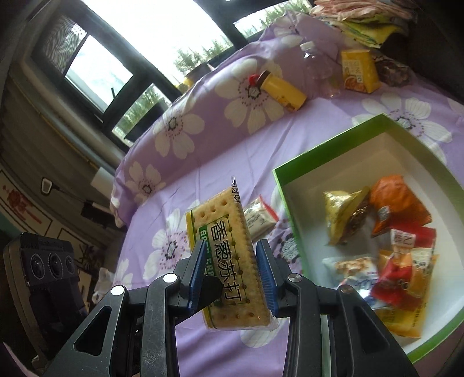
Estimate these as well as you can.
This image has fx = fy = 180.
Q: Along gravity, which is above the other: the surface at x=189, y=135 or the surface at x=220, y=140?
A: the surface at x=189, y=135
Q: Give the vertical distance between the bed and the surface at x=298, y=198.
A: 0.0 cm
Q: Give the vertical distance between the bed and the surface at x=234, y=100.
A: 9.0 cm
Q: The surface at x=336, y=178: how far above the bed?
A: 0.0 cm
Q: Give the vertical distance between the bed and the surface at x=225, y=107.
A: 8.6 cm
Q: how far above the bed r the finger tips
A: 12.7 cm
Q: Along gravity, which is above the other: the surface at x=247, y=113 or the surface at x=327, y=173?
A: the surface at x=247, y=113
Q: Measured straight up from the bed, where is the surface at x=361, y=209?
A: 3.9 cm
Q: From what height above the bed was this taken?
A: 22.6 cm
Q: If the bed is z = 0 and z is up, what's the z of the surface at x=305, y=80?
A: 5.4 cm
